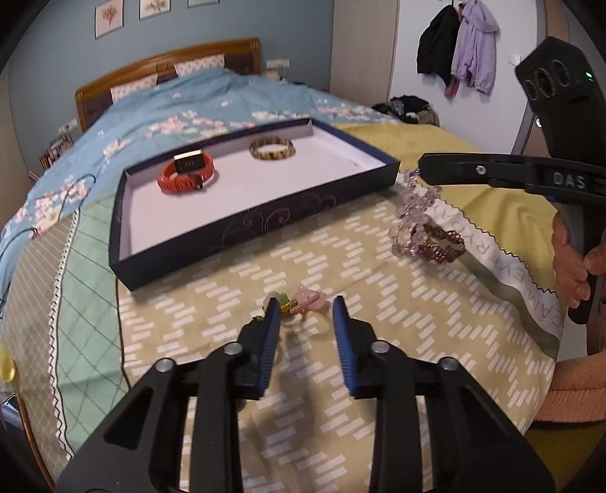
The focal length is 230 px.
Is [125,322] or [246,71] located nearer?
[125,322]

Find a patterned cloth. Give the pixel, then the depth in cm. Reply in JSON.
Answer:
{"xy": [379, 311], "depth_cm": 14.6}

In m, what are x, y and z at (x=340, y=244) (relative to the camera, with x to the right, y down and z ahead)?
(0.028, 0.000, 0.188)

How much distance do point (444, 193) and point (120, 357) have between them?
14.31 inches

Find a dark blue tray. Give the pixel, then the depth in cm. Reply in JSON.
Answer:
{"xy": [242, 228], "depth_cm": 17.4}

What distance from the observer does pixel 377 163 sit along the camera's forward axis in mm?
267

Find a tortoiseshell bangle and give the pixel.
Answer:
(272, 149)

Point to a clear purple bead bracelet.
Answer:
[411, 212]

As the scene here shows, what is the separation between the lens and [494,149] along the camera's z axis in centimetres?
106.0

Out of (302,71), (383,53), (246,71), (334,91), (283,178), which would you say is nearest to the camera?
(283,178)

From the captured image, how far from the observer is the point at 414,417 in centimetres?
4.4

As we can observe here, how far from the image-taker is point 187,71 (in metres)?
1.325

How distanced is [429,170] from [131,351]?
224 millimetres

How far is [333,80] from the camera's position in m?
2.160

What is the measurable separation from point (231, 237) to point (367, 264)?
106mm

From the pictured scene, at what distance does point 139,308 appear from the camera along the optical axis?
13.5 centimetres

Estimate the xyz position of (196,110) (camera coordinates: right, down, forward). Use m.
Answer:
(-0.449, -0.545, 0.764)

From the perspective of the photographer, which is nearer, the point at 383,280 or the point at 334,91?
the point at 383,280

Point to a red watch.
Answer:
(186, 175)

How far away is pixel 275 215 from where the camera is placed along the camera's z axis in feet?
0.607

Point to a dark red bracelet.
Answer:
(441, 245)

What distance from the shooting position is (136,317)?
5.08 inches

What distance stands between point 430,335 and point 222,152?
31.7 centimetres
